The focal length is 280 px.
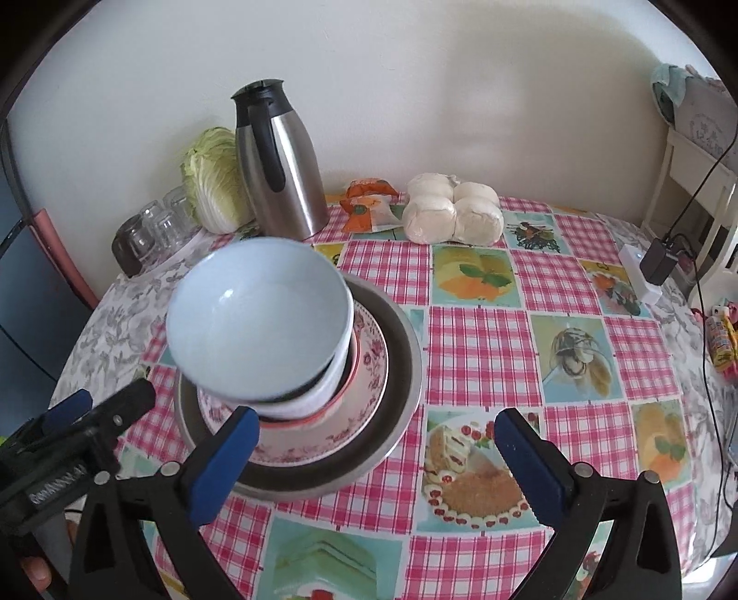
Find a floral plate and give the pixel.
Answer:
(365, 369)

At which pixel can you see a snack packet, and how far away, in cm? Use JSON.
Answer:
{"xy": [369, 208], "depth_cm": 40.8}

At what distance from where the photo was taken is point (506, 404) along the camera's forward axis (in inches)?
9.83

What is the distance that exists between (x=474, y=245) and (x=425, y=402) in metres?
0.256

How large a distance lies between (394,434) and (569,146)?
619 millimetres

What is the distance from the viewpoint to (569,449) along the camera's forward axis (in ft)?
0.683

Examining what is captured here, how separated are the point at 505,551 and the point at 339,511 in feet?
0.496

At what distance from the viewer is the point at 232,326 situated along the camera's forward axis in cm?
16.5

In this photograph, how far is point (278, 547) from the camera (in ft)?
0.599

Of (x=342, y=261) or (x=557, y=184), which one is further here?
(x=557, y=184)

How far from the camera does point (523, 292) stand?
1.080ft

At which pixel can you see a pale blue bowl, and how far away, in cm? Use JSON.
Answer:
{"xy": [258, 319], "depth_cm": 17.1}

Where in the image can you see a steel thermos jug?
(282, 162)

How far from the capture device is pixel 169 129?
1.392 feet

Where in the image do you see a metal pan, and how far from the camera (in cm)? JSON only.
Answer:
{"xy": [397, 351], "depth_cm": 24.4}

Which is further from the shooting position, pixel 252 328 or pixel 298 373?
pixel 252 328

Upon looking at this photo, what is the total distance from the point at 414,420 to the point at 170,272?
52.8cm

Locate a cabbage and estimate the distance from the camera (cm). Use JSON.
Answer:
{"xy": [217, 180], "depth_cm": 38.4}

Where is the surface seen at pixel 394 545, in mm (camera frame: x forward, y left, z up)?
(183, -16, -182)

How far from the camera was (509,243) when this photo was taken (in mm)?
398

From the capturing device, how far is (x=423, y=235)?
0.386 meters

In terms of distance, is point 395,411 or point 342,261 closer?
point 395,411

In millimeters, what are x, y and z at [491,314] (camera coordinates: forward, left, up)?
(317, -139, 13)
